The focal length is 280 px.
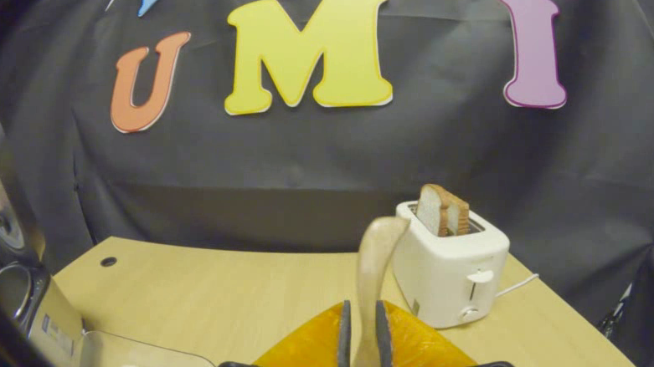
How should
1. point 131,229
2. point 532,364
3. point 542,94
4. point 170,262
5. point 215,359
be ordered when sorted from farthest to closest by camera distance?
point 131,229, point 170,262, point 542,94, point 215,359, point 532,364

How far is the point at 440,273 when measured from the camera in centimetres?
30.0

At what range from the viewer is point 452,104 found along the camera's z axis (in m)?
0.443

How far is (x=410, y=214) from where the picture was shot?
434mm

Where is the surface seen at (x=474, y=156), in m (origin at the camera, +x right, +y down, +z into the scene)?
(0.278, -0.064, 0.470)

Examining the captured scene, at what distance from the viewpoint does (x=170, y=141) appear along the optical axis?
0.606m

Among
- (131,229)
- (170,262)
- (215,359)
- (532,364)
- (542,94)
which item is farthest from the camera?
(131,229)

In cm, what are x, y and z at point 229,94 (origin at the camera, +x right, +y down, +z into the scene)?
(-21.6, -22.2, 55.3)

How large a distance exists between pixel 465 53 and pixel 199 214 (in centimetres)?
70.6

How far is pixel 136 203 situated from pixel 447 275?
0.829 metres

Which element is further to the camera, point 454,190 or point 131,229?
point 131,229

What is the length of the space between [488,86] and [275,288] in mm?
581

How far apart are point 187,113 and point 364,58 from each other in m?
0.426

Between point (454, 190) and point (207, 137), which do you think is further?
point (207, 137)

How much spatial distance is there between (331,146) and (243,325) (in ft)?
1.292

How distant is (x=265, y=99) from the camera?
53.4cm

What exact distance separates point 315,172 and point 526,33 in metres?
0.534

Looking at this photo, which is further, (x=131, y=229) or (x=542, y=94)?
(x=131, y=229)

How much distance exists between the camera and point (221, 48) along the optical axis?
21.22 inches

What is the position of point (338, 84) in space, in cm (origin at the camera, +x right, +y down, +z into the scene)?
(1.8, -21.1, 48.8)

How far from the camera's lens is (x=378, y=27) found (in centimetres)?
44.1

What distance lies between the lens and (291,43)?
0.492 metres

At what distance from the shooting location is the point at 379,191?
1.738 ft
